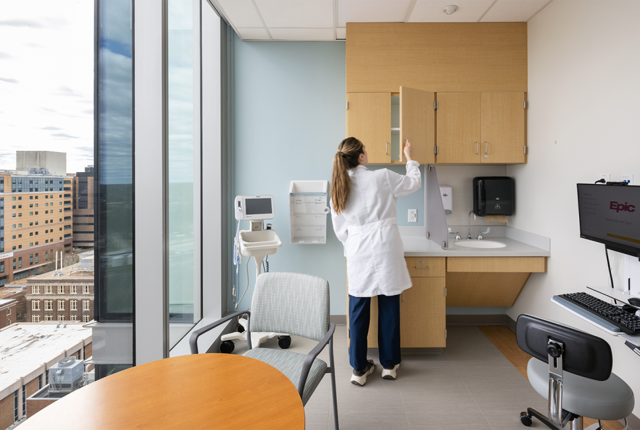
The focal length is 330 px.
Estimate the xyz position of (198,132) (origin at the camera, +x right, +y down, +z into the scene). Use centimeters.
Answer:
(-110, -74, 298)

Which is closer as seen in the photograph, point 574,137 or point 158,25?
point 158,25

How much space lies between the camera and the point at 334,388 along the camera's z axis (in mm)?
1651

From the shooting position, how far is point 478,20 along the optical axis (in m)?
2.75

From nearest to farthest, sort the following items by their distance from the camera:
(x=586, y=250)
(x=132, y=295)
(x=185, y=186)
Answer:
(x=132, y=295) < (x=586, y=250) < (x=185, y=186)

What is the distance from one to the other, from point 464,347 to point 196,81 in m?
3.26

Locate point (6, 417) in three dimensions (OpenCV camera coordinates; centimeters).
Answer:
(-108, 70, 114)

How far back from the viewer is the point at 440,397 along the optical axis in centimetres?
211

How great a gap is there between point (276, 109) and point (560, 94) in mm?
2324

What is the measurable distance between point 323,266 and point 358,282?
3.65 ft

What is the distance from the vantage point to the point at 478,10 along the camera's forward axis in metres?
2.60

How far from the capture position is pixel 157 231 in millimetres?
1905

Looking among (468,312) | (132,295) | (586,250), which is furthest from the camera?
(468,312)

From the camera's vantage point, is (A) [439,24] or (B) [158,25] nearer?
(B) [158,25]

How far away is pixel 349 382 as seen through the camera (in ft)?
7.53

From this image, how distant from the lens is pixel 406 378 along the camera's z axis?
2338 mm

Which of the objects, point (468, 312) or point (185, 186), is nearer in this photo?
point (185, 186)

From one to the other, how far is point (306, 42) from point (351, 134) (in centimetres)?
114

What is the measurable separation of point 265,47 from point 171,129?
4.66 ft

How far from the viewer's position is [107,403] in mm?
964

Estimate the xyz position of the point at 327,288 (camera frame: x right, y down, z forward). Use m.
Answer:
(0.04, 0.38, 1.71)

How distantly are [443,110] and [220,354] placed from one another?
8.25ft

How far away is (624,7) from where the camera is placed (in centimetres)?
183
